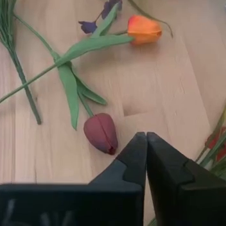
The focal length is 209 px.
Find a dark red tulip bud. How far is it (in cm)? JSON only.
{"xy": [100, 132], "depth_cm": 20.8}
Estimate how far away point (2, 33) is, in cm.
29.4
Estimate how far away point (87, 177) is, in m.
0.229
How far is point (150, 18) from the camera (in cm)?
28.8
